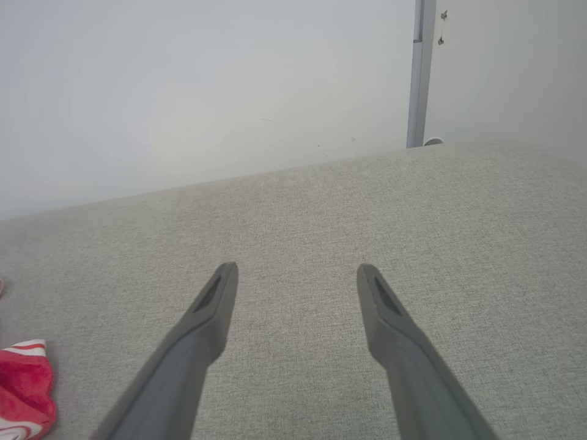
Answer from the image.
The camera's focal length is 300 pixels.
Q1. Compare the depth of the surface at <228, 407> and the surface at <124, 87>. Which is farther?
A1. The surface at <124, 87>

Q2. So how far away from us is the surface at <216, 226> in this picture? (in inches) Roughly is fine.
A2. About 13 inches

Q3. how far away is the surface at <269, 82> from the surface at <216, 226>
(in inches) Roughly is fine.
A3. About 12 inches

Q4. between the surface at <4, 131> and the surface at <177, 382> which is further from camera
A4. The surface at <4, 131>

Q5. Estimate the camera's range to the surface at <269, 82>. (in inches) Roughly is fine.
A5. About 20 inches

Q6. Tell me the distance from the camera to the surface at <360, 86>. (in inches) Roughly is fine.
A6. About 20 inches

